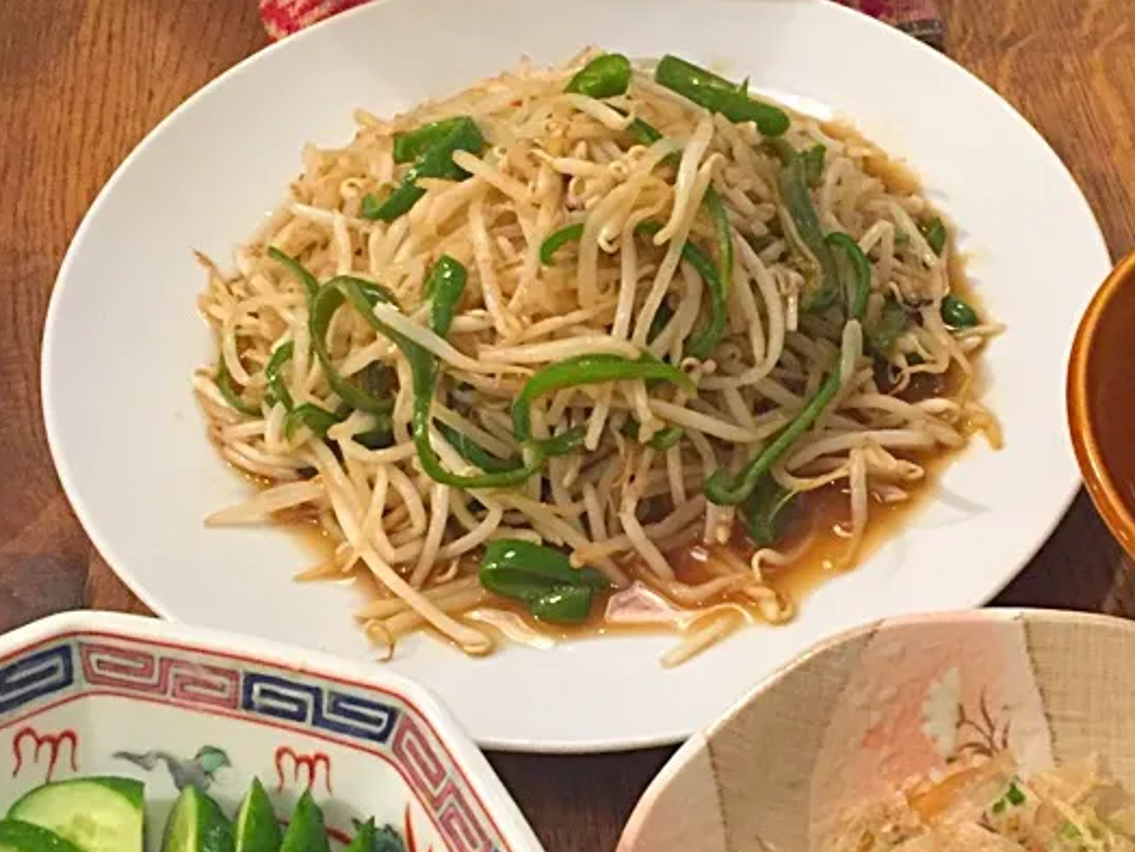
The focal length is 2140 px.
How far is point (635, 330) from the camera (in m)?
0.55
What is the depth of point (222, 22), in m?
0.69
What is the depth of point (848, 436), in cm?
55.5
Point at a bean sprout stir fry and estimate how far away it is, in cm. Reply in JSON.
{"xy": [588, 352], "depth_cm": 54.9}
